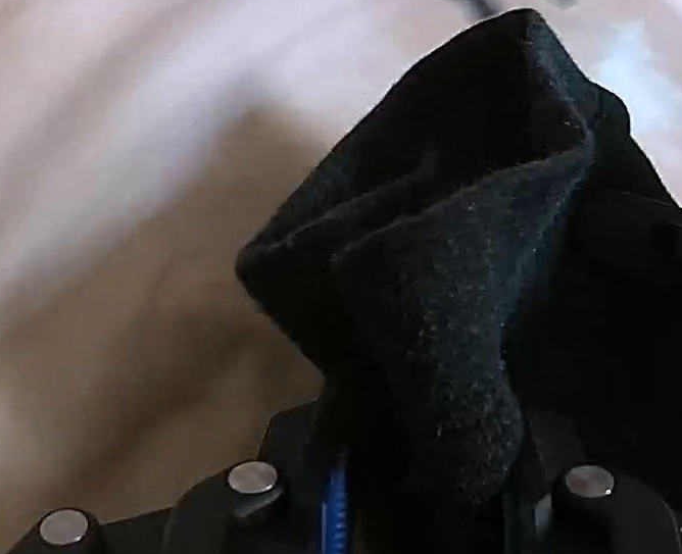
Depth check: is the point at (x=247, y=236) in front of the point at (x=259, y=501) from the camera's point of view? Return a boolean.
False

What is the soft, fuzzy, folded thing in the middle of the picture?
A piece of dark fabric

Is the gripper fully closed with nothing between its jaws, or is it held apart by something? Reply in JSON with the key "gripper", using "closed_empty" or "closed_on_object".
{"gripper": "closed_on_object"}

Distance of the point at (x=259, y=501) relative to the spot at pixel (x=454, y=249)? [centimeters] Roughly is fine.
4 cm.

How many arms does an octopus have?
An octopus has eight arms.

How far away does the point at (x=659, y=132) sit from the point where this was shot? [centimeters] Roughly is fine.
35 cm.

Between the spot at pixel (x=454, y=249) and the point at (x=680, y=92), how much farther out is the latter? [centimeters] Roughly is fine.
32 cm.

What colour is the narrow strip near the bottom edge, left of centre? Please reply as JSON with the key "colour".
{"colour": "blue"}

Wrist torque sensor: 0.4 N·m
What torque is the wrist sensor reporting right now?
0.4 N·m

